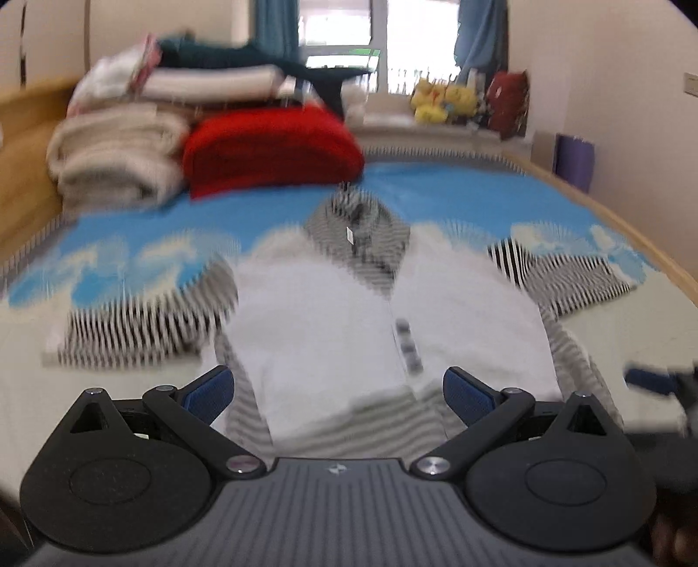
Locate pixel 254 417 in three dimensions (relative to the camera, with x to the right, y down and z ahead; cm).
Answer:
(-9.8, 14.3, 33.2)

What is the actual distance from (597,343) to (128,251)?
1.030m

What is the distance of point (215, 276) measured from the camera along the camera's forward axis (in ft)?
1.725

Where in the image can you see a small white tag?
(350, 234)

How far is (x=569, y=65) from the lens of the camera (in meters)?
1.026

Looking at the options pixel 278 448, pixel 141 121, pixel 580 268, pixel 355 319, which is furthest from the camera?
pixel 141 121

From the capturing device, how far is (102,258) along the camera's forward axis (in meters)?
0.669

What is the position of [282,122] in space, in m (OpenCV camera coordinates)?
(-0.177, -0.503, 0.862)

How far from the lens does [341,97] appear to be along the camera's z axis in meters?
1.024

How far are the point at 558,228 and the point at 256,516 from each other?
38.35 inches

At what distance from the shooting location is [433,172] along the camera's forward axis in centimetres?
112.8

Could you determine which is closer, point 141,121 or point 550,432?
point 550,432

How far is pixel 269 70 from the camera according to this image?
864mm

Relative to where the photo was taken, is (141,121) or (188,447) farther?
(141,121)

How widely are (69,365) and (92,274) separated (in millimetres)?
316

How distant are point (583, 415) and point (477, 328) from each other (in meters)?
0.401

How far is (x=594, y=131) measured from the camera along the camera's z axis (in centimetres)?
103.5

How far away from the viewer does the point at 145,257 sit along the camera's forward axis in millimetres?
665
